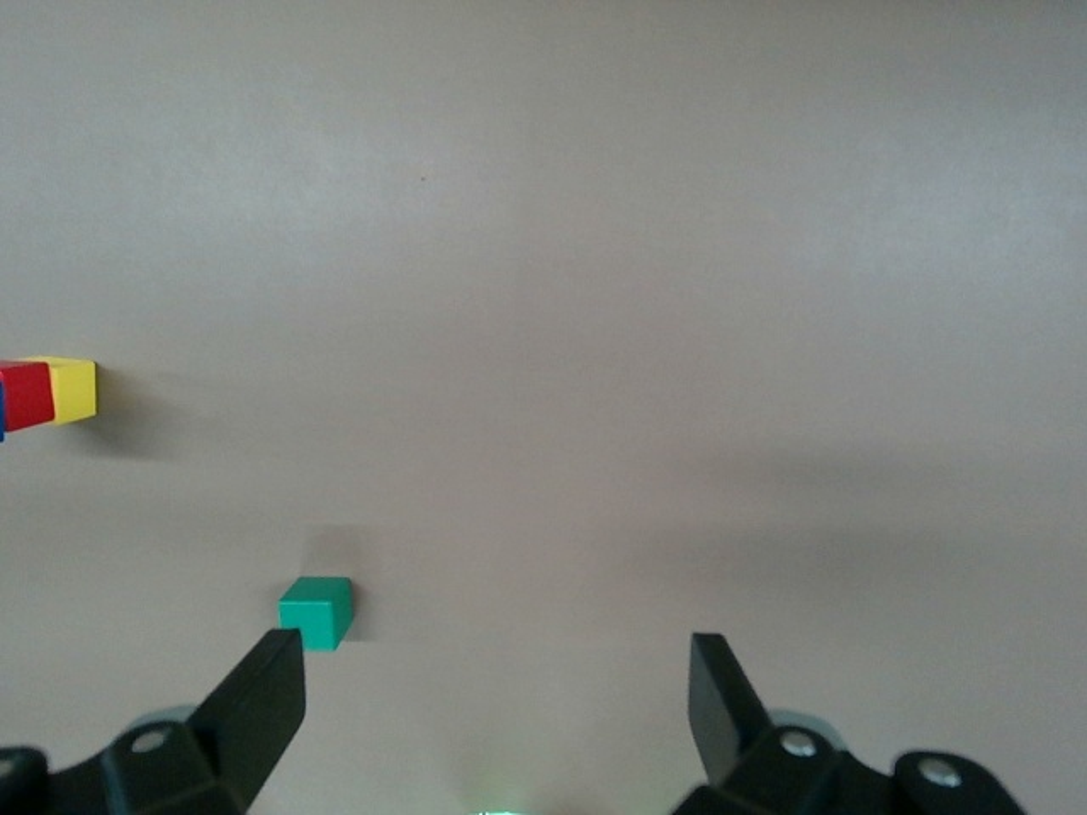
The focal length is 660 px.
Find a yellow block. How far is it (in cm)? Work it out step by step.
Location: (73, 377)
Endpoints: (61, 359), (61, 423)
Apparent size = 423 − 359 = 64 px
Physical size ≈ 5.5 cm
Distance = focal length × physical size / apparent size = 660 × 5.5 / 64 = 56.7 cm
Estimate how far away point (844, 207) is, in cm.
55.0
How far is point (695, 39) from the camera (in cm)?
52.7
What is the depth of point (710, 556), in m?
0.61
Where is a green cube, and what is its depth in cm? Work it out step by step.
Location: (315, 607)
Endpoints: (279, 613), (352, 613)
Apparent size = 352 − 279 = 73 px
Physical size ≈ 6.5 cm
Distance = focal length × physical size / apparent size = 660 × 6.5 / 73 = 58.8 cm
